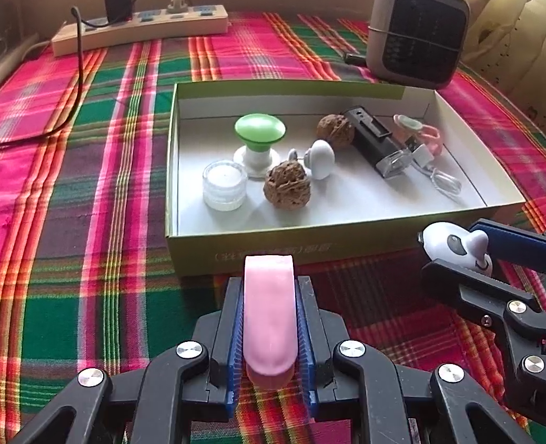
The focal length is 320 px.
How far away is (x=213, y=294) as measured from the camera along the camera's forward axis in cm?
16.4

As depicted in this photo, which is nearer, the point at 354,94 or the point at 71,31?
the point at 354,94

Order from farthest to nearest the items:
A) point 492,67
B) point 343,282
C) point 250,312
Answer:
point 492,67 → point 343,282 → point 250,312

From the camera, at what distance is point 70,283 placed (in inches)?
6.07

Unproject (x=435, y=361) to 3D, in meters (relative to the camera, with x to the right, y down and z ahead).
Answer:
(0.088, 0.077, 0.149)

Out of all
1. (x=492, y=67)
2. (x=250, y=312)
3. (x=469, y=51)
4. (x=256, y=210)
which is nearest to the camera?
(x=250, y=312)

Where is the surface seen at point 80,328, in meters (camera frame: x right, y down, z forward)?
(-0.099, 0.057, 0.141)

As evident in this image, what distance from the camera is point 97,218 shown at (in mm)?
183

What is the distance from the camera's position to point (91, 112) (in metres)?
0.250

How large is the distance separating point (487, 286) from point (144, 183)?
8.00 inches

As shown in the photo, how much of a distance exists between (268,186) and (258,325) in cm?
9.9

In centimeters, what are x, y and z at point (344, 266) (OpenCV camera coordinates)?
(4.1, 2.6, 18.2)

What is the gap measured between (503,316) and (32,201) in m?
0.272

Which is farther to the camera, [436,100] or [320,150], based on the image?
[436,100]

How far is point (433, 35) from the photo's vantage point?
285mm

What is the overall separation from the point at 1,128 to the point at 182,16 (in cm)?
28.0

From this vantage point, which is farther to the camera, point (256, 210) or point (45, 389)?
point (256, 210)

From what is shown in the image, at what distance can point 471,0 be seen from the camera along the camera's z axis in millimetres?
410

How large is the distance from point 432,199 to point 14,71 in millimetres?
529

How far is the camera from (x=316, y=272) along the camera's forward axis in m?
0.178

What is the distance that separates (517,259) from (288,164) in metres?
0.139

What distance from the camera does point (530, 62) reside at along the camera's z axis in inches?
20.70

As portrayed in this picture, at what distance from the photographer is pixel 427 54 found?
303mm
